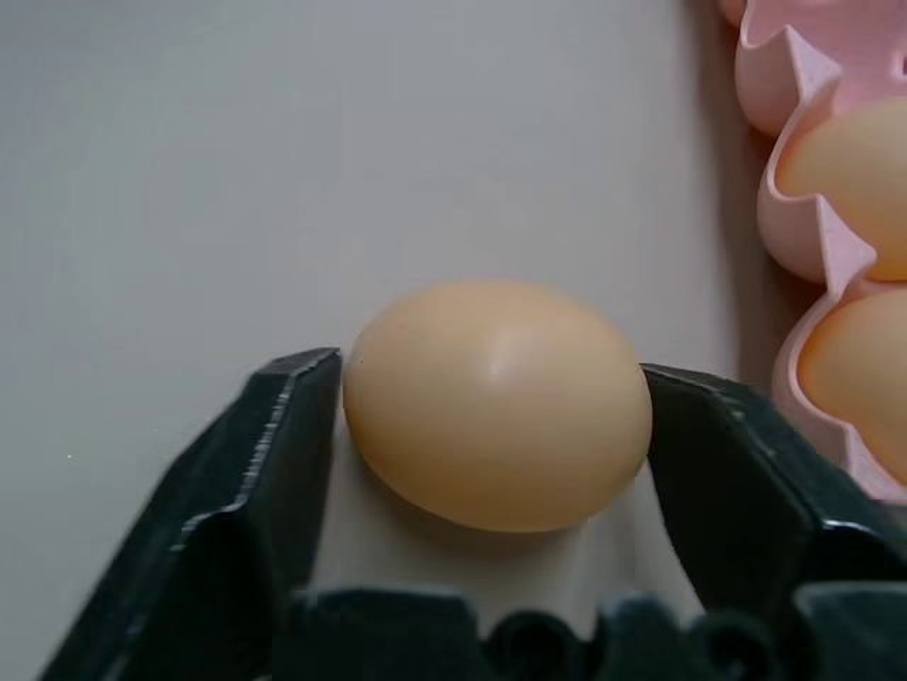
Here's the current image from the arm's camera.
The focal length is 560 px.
A gripper closing on the egg at (499,405) needs an opening of about 46 mm.
